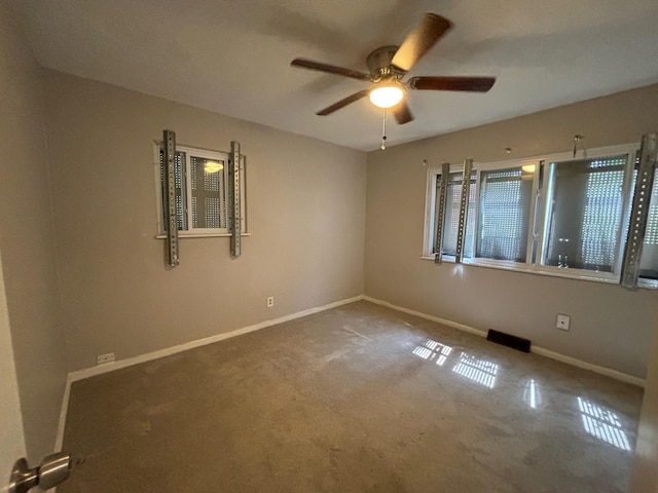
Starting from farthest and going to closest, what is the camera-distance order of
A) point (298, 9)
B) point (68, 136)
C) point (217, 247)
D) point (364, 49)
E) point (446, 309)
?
point (446, 309), point (217, 247), point (68, 136), point (364, 49), point (298, 9)

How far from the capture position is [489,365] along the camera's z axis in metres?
2.46

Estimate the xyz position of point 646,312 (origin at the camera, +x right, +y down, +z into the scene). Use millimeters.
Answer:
(2490, 521, 2141)

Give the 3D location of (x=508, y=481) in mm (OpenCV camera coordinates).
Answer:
(909, 1190, 1381)

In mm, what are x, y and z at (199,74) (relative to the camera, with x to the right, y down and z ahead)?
(-935, -1247, 1975)

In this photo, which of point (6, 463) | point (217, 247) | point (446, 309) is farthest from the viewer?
point (446, 309)

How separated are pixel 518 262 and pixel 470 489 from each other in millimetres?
2221

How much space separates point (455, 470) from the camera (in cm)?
144

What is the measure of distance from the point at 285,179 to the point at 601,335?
3394mm

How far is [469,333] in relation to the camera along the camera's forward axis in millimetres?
3131

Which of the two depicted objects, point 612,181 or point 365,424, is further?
point 612,181

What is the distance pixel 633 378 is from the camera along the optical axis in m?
2.21

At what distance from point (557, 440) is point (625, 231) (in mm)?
1747

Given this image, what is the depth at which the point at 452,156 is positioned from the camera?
321cm

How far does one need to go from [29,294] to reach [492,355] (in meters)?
3.37

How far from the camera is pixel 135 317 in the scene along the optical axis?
7.80 ft

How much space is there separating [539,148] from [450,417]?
8.27 feet

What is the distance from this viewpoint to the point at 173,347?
259 cm

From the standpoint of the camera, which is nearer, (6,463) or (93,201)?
(6,463)

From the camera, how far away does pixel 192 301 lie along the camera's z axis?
8.80 ft

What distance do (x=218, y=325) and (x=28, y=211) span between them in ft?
6.08

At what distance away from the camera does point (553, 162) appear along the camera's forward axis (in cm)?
255

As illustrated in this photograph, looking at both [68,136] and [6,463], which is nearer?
[6,463]
